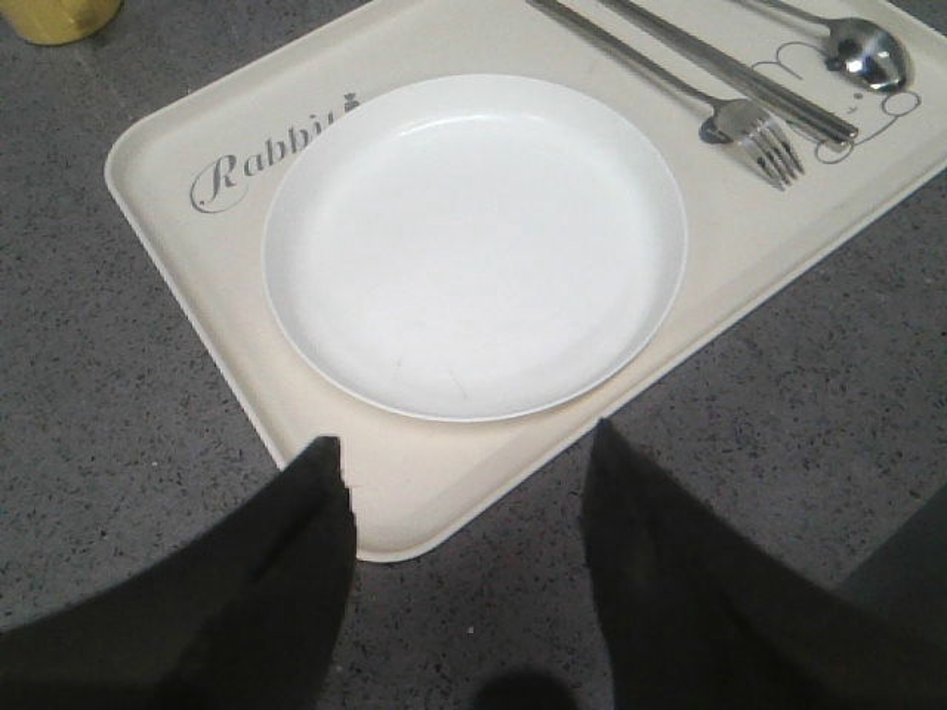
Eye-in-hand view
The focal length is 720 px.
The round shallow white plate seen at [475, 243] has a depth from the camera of 33.2 centimeters.
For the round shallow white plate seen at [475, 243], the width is 18.2 centimeters.
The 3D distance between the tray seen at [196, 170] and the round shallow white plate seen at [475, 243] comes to 15.1 centimeters.
